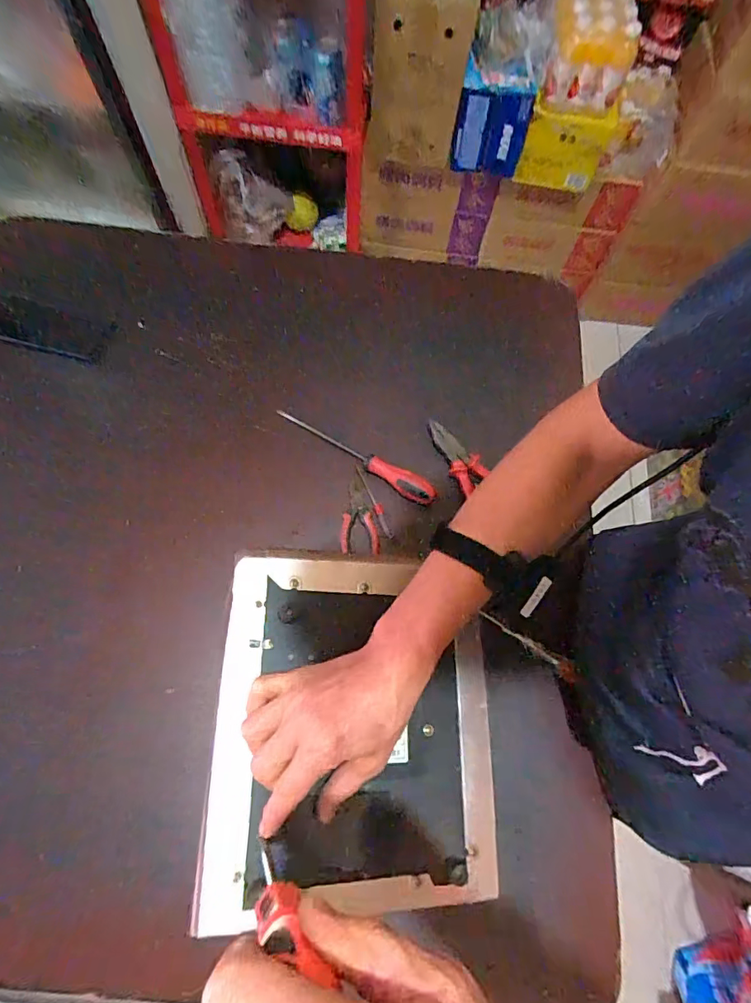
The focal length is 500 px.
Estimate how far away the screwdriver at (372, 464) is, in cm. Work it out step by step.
Edge pixels: (280, 410), (433, 502)
Physical size across the line of sight ≈ 24.6 cm
Size in the image = √((433 - 280)² + (502 - 410)²) = 179 px
Depth = focal length · physical size / size in the image = 500 · 24.6 / 179 = 68.7 cm
